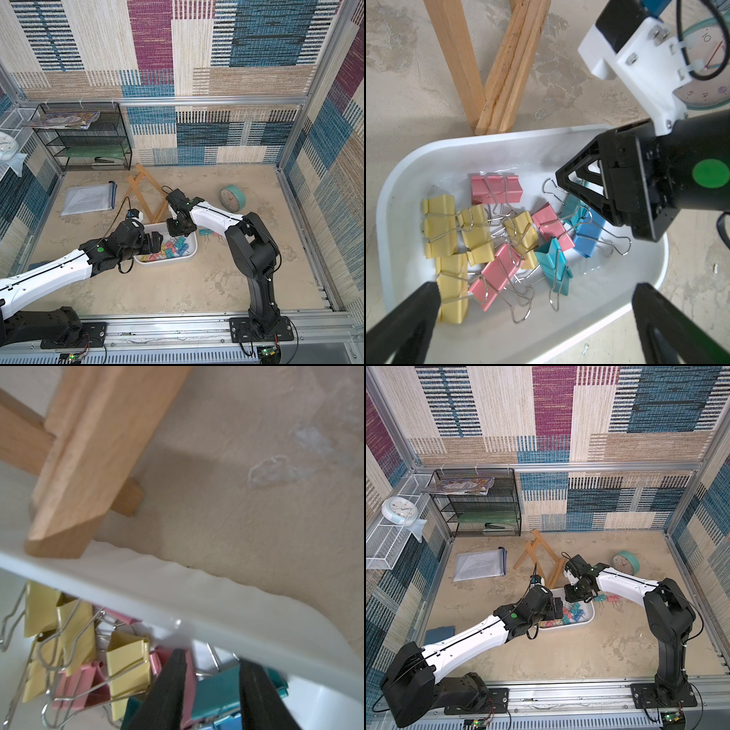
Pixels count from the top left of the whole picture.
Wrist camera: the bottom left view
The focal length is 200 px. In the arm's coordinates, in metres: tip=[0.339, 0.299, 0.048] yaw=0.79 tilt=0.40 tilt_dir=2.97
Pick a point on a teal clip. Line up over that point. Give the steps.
Teal clip: at (217, 684)
Where the gripper would land: (226, 624)
Offset right in the image ~ -0.004 m
Offset up in the image ~ -0.032 m
Image right, in the arm's axes = (cos(yaw), sin(yaw)) = (cos(0.79), sin(0.79)) = (0.704, 0.710)
Image up, in the arm's axes = (-sin(yaw), cos(yaw)) = (-0.710, 0.704)
Move = offset right * image right + offset up * image up = -0.004 * (0.704, 0.710) + (-0.032) * (-0.710, 0.704) = (0.020, -0.025) m
Goal = tip + move = (0.339, 0.299) + (0.020, -0.025) = (0.359, 0.274) m
Distance to move = sqrt(0.020**2 + (-0.025)**2) = 0.032 m
Lined up before moving (within 0.02 m)? 0.032 >= 0.02, so no
